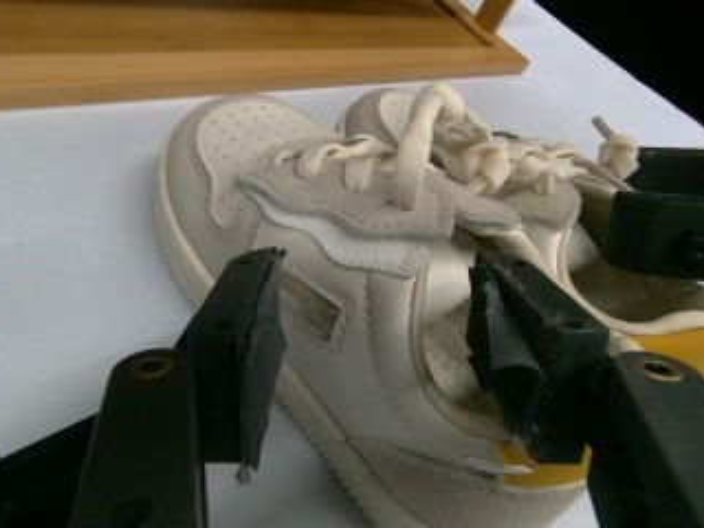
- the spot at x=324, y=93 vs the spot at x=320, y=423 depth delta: 125 millimetres.
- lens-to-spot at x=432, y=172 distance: 106 millimetres.
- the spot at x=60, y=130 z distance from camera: 175 millimetres.
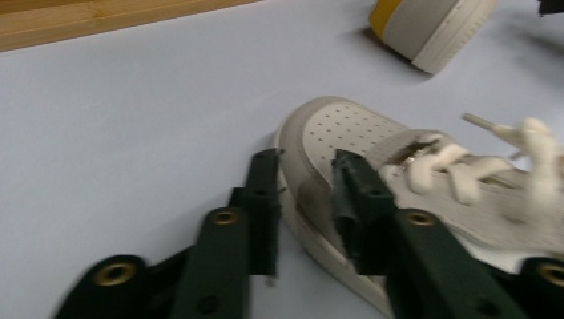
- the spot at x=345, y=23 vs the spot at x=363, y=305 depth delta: 122 millimetres.
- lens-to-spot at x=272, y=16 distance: 235 millimetres.
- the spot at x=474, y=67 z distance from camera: 247 millimetres.
